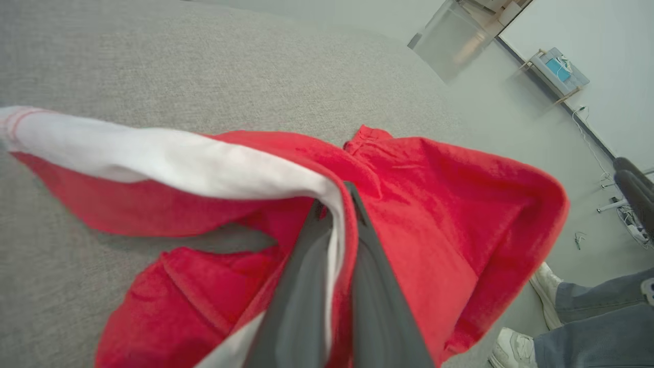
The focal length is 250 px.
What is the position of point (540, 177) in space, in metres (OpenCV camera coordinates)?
(0.119, 0.000, 0.133)

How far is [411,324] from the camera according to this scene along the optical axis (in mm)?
56

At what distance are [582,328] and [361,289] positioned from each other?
81.6 centimetres

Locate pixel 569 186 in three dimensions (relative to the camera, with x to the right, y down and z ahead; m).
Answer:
(1.533, 0.067, 1.485)

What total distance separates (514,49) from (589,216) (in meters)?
2.195

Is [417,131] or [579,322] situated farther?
[579,322]

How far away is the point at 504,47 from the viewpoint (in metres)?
2.777

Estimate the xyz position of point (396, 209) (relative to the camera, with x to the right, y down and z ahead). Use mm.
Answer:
(42, 20, 146)

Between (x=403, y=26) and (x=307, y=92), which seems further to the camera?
(x=403, y=26)

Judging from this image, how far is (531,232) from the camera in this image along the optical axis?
0.133m

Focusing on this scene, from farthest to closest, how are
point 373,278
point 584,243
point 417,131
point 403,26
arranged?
point 584,243
point 403,26
point 417,131
point 373,278

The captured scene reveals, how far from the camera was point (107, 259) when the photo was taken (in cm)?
11.0

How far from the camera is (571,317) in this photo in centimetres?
68.4

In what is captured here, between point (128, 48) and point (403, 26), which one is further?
point (403, 26)

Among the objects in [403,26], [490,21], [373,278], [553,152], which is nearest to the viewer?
[373,278]

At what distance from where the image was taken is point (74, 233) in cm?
10.9

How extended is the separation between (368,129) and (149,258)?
0.195 m

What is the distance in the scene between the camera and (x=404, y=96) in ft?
1.133

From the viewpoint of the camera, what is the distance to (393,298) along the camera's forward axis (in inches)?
2.39

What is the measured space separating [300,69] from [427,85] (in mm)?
263

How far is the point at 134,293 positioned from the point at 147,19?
22.6 cm

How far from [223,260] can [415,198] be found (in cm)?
11.9

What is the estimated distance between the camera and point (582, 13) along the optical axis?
86.31 inches
